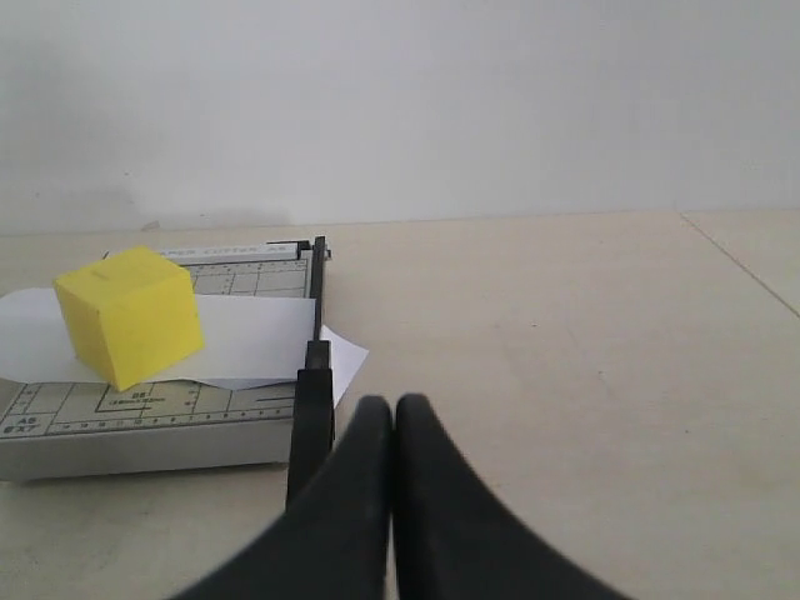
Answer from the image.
Q: If the photo were flipped horizontally, which side would the yellow cube seen at <129, 309> be on, left or right?
A: right
Q: Going by the picture, should the white paper seen at <256, 336> be shifted right or left to make it more off-centre?
A: left
Q: If the picture stays fixed, which way must the frame move to put the white paper seen at <256, 336> in the centre, left or right?
A: left
